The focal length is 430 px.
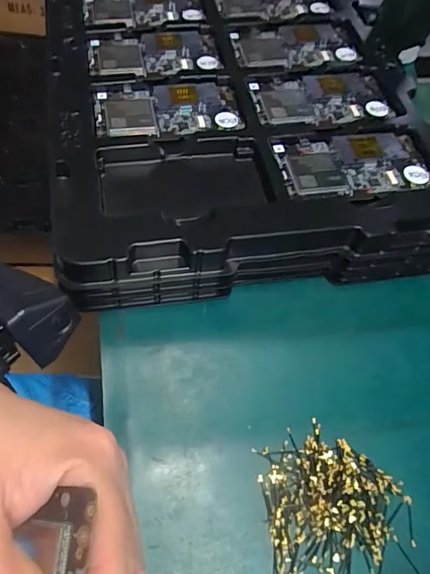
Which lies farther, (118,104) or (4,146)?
(4,146)

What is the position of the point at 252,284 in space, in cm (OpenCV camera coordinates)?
(2.9, -0.1, 34.6)

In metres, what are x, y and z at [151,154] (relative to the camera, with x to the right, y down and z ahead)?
(-0.054, -0.110, 0.360)

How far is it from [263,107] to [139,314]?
224 mm

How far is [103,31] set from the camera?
1.441 feet

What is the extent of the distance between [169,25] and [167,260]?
0.960 ft

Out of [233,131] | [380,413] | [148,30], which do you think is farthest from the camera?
[148,30]

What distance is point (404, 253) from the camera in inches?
13.56

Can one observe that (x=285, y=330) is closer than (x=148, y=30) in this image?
Yes

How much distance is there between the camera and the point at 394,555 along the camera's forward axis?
254 mm

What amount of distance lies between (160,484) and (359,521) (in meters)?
0.122

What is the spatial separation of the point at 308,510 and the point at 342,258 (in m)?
0.179

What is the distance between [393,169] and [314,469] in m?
0.249

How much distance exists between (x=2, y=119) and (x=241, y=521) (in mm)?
868

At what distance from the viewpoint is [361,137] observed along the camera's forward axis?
38.6 centimetres

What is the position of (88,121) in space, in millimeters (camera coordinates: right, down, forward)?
(-109, -140, 362)

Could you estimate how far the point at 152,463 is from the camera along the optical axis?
26.0 centimetres

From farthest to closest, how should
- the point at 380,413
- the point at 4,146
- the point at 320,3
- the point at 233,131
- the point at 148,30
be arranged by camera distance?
the point at 4,146 > the point at 320,3 > the point at 148,30 > the point at 233,131 > the point at 380,413

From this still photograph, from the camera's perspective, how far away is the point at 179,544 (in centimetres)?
24.0

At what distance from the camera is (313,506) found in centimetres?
25.8

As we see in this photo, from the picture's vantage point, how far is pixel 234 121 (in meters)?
0.384

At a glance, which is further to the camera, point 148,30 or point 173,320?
point 148,30

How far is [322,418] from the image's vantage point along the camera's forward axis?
0.955 ft
